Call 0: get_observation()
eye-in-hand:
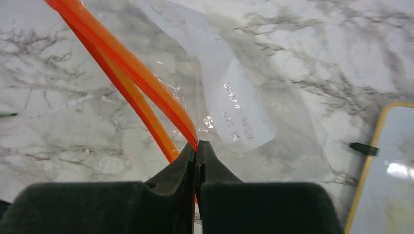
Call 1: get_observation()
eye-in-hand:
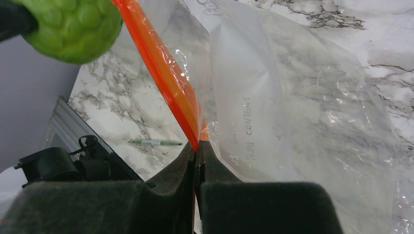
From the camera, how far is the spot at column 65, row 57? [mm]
139
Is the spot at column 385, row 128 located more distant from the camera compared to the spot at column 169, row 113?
No.
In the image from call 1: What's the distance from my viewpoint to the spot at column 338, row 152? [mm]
258
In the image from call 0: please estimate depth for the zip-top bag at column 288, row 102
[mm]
334
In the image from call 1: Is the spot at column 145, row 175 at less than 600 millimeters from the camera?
Yes.
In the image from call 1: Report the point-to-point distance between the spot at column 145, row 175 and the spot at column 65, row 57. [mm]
317
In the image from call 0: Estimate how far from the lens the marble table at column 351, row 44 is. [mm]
349
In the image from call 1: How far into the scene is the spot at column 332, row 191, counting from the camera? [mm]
259
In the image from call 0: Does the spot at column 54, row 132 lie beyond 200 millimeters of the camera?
Yes.
